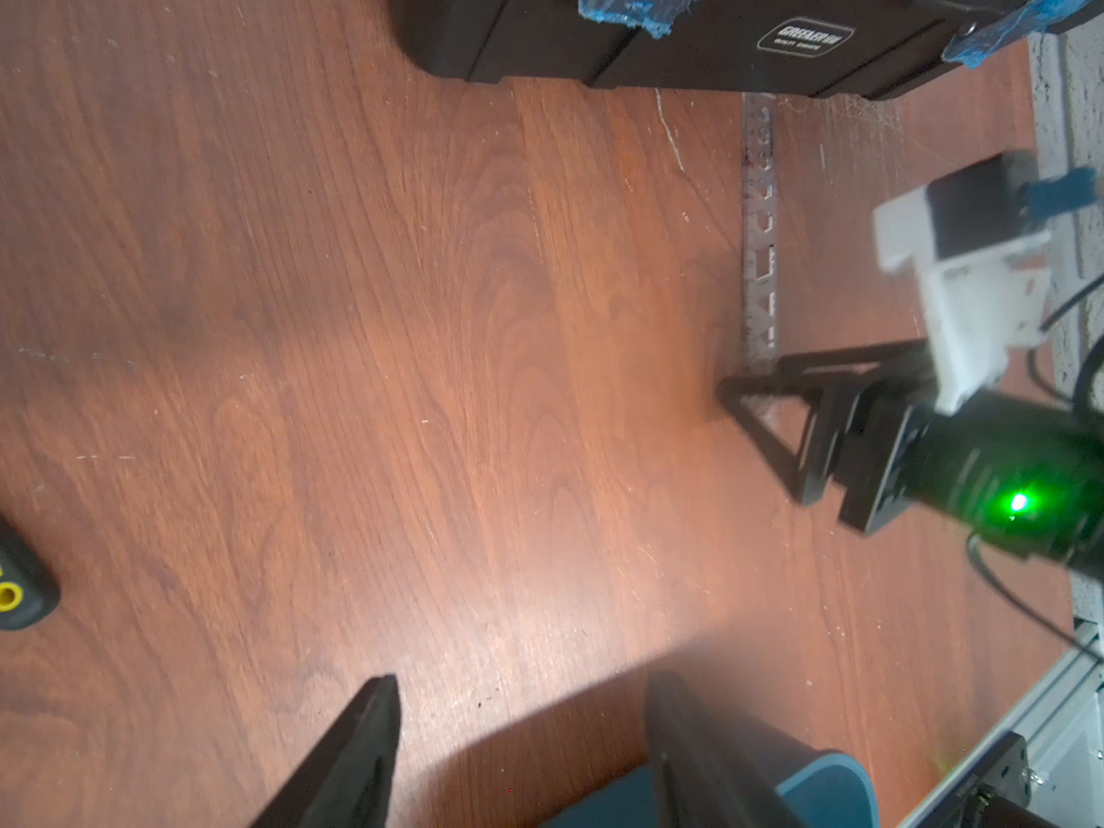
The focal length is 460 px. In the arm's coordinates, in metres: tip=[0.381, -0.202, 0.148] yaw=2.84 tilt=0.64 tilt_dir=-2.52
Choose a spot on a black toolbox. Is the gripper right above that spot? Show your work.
Black toolbox: at (700, 49)
Going straight down, the gripper lands at: (410, 542)
Gap right in the picture ≈ 0.134 m
Gap up in the picture ≈ 0.229 m
Picture right, in the arm's axes = (cos(yaw), sin(yaw)) = (cos(2.84), sin(2.84)) = (-0.955, 0.297)
Picture up, in the arm's axes = (-sin(yaw), cos(yaw)) = (-0.297, -0.955)
Move = gap right × picture right + gap up × picture up = 0.134 × (-0.955, 0.297) + 0.229 × (-0.297, -0.955) = (-0.196, -0.179) m
Target = tip + move = (0.381, -0.202) + (-0.196, -0.179) = (0.185, -0.381) m
Distance to move = √((-0.196)² + (-0.179)²) = 0.265 m
Lined up (within 0.02 m)? 0.265 ≥ 0.02, so no
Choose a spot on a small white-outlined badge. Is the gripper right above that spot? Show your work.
Small white-outlined badge: at (804, 37)
Going straight down, the gripper lands at: (410, 542)
Gap right in the picture ≈ 0.188 m
Gap up in the picture ≈ 0.241 m
Picture right, in the arm's axes = (cos(yaw), sin(yaw)) = (cos(2.84), sin(2.84)) = (-0.955, 0.297)
Picture up, in the arm's axes = (-sin(yaw), cos(yaw)) = (-0.297, -0.955)
Move = gap right × picture right + gap up × picture up = 0.188 × (-0.955, 0.297) + 0.241 × (-0.297, -0.955) = (-0.251, -0.174) m
Target = tip + move = (0.381, -0.202) + (-0.251, -0.174) = (0.130, -0.376) m
Distance to move = √((-0.251)² + (-0.174)²) = 0.305 m
Lined up (within 0.02 m)? 0.305 ≥ 0.02, so no
